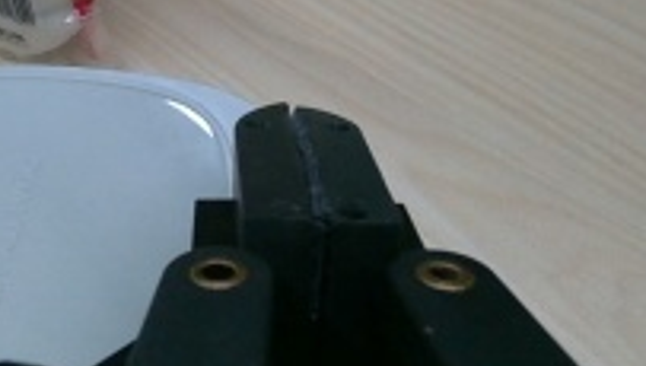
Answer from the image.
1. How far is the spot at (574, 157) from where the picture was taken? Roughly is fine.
Roughly 270 millimetres.
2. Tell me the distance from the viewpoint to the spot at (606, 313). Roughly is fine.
236 millimetres or so.
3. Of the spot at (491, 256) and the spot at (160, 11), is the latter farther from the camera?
yes
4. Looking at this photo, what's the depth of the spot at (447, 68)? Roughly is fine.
The camera is 293 millimetres from the spot at (447, 68).
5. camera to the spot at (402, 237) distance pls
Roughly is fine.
The depth is 84 millimetres.
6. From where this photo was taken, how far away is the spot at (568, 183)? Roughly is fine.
The camera is 263 millimetres from the spot at (568, 183).
